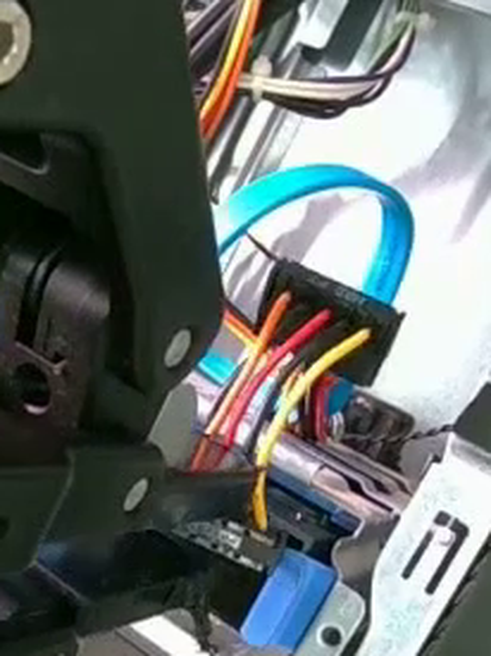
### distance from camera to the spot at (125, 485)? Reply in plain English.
It's roughly 11.5 cm from the lens.

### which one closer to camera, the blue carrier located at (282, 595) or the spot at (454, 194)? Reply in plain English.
Going with the blue carrier located at (282, 595).

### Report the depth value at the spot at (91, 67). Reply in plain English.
Roughly 8.2 cm from the viewpoint.

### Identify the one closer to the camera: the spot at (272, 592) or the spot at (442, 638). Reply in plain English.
Pretty sure it's the spot at (442, 638).

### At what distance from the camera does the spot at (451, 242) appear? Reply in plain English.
I'd say 32.0 cm.

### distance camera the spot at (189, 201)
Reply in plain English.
Looks like 10.4 cm.

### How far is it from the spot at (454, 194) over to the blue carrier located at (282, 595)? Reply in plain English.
About 19.7 cm, straight-line.

